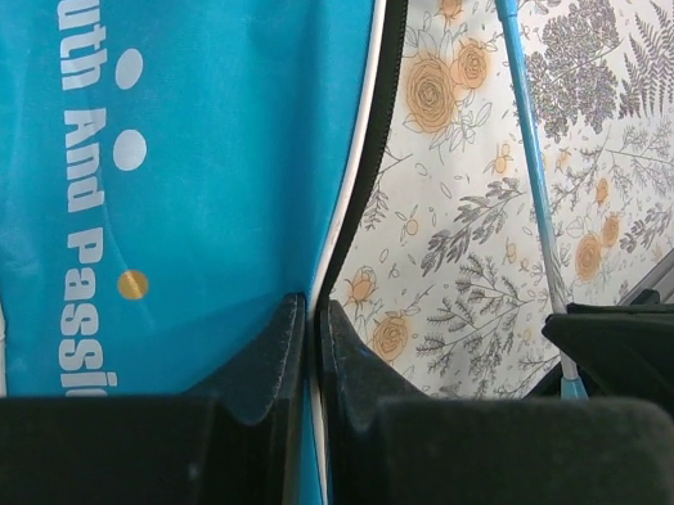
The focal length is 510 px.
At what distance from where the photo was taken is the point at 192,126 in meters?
0.14

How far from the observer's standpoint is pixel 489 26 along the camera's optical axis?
314 millimetres

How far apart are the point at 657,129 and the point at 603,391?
33.1 cm

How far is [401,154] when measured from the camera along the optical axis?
0.922ft

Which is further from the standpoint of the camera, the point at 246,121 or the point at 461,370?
the point at 461,370

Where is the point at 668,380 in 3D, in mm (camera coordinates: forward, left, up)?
(223, -144, -56)

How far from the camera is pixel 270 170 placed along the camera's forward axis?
5.33 inches

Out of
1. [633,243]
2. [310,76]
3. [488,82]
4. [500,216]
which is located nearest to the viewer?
[310,76]

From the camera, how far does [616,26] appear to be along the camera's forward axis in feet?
1.33

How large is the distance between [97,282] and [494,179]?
0.26 m

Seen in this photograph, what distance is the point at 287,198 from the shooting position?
0.441ft

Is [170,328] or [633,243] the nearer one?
[170,328]

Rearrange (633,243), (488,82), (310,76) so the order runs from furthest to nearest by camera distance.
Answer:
(633,243)
(488,82)
(310,76)

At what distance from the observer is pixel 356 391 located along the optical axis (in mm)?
81

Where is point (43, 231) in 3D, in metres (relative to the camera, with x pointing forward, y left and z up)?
(0.150, 0.090, 0.006)

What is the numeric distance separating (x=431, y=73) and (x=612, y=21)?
0.715 feet

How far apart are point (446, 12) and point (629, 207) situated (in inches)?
10.75

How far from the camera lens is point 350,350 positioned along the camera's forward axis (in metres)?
0.10

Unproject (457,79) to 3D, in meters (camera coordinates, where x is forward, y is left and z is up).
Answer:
(0.301, -0.071, 0.103)

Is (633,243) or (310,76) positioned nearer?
(310,76)

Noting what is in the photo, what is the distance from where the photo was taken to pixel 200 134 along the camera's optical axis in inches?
5.35
